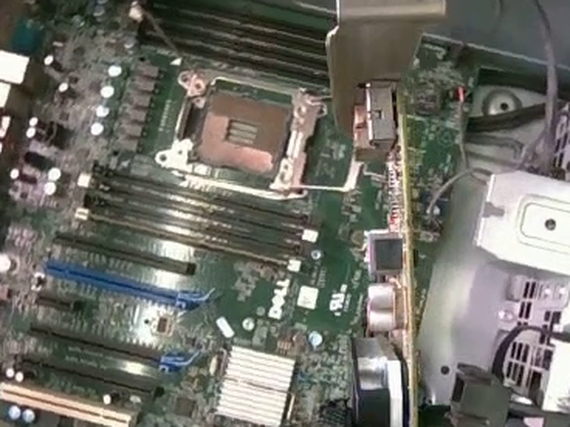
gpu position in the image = Not in the image.
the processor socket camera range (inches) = 16.3
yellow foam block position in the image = Not in the image.
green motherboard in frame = Yes.
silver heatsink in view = Yes.
